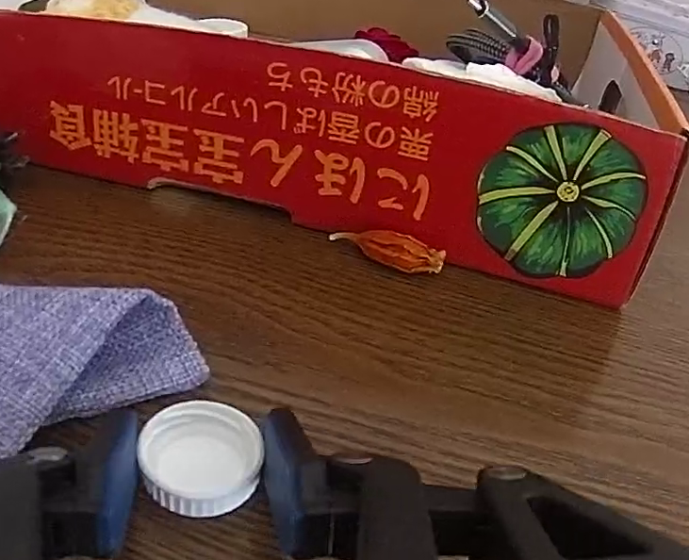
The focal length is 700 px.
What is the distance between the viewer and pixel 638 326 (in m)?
0.247

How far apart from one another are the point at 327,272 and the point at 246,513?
10.9 cm

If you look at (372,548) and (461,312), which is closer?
(372,548)

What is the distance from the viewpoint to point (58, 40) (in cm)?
24.0

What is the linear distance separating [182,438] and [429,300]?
122mm

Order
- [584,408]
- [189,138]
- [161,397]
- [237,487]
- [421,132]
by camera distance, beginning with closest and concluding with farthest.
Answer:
[237,487] → [161,397] → [584,408] → [421,132] → [189,138]

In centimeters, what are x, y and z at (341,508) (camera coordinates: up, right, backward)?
(-3.4, 0.0, -10.0)

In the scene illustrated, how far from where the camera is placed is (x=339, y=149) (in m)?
0.243

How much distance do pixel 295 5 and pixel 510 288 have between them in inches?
10.85

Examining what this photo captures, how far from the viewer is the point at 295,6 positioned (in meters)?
0.439

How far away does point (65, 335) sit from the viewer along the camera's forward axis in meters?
0.161

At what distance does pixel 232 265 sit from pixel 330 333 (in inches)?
1.82

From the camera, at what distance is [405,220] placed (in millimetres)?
253

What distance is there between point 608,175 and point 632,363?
0.208 ft

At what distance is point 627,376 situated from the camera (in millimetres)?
222

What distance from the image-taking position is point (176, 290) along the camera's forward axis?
0.224m

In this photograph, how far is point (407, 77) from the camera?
0.725 feet

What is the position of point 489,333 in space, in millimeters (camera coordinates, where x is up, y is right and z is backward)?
(-18, 49, -231)

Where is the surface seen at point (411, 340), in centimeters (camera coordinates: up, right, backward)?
(-1.9, 2.1, -22.2)

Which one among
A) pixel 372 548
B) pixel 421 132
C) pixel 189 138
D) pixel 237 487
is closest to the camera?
pixel 372 548

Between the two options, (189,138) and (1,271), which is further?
(189,138)

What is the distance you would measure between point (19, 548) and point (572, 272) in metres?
0.218
